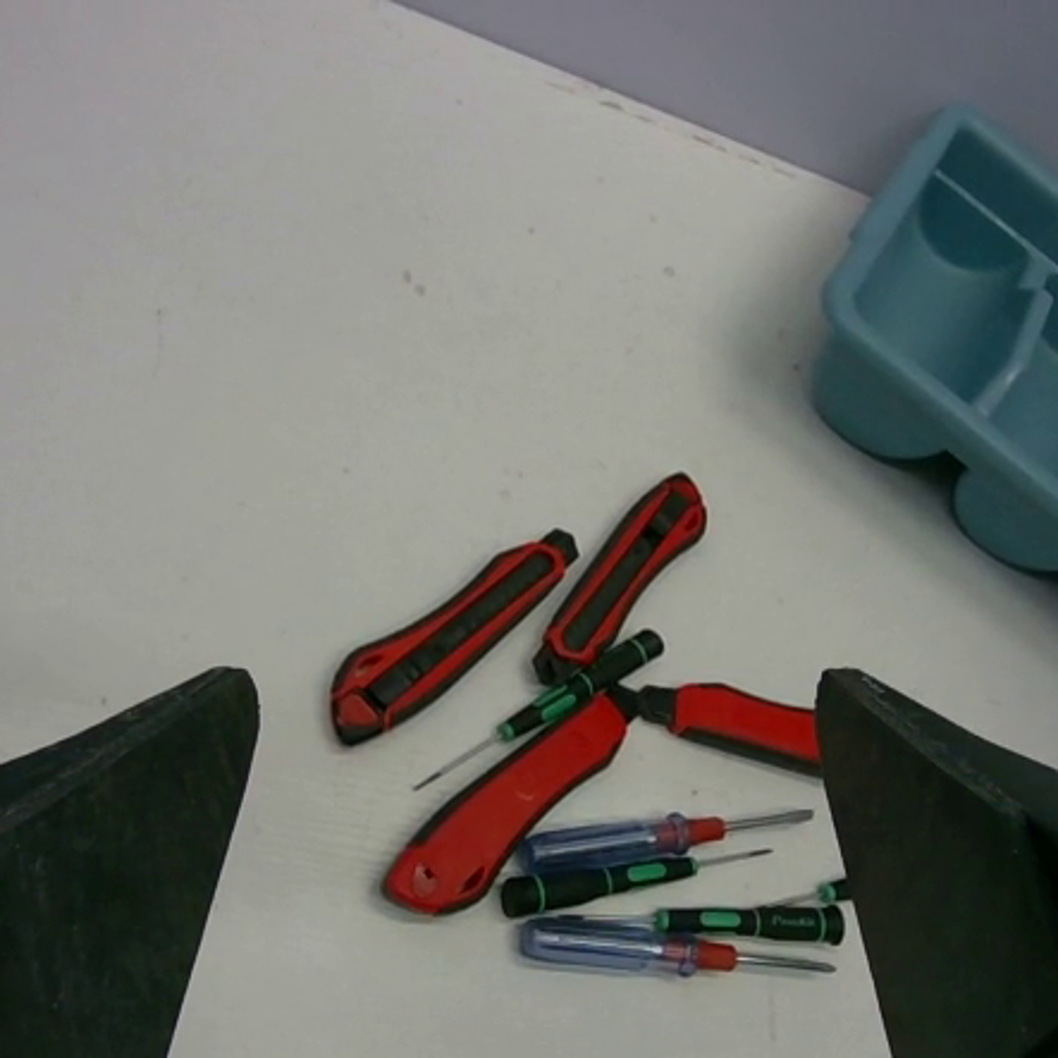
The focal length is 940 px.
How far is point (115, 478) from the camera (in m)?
0.425
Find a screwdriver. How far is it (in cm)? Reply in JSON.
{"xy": [624, 657], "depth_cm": 47.1}
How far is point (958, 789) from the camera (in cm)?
9.5
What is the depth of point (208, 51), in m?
0.548
